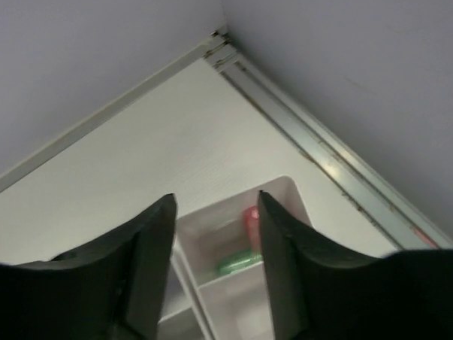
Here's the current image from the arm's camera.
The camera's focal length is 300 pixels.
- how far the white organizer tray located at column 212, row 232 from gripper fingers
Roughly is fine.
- 0.11m.
